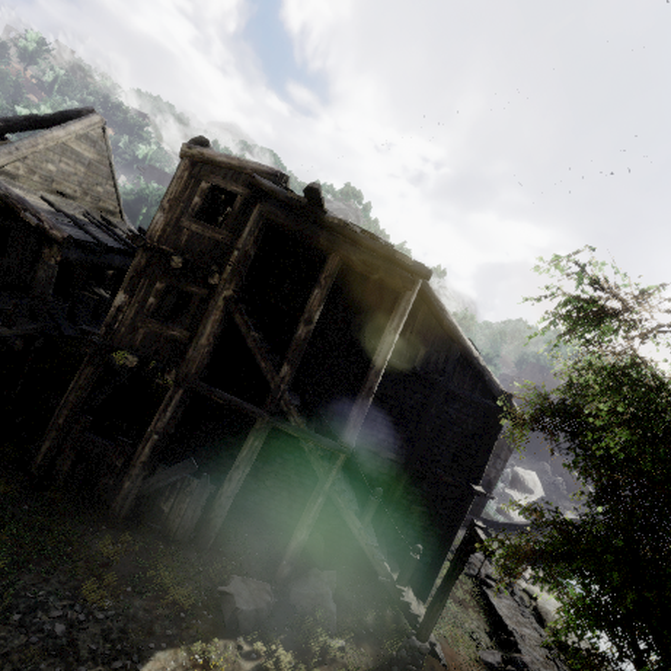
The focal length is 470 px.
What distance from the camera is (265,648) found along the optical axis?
34.4 feet

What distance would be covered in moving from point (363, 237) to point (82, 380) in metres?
8.15

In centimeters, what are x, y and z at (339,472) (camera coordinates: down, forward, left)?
(408, 1345, -16)

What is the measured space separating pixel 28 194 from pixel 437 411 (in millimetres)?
14091

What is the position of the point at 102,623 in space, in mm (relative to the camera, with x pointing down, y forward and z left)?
(6151, 9785, 4910)

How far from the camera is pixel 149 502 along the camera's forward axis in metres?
12.7

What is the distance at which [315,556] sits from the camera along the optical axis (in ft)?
47.4

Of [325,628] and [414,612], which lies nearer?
[325,628]

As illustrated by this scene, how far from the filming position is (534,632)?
17.0 m

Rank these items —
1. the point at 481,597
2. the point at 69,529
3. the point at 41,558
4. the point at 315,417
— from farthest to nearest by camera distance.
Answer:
the point at 481,597
the point at 315,417
the point at 69,529
the point at 41,558

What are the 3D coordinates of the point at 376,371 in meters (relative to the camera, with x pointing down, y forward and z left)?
(1.07, 12.96, -1.19)

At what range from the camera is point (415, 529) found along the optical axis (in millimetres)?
15385

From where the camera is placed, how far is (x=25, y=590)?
9.84 m

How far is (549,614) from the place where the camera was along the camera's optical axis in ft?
64.9

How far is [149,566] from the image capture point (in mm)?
11583

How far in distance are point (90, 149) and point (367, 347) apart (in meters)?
11.8

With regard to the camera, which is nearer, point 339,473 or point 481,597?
point 339,473

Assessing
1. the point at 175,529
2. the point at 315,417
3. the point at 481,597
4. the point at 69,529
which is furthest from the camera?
the point at 481,597

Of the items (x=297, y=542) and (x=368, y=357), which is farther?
(x=368, y=357)

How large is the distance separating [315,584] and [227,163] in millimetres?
11728

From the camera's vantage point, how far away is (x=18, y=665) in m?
8.45

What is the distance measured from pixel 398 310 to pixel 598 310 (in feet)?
22.4

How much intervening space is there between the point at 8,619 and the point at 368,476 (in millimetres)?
9688
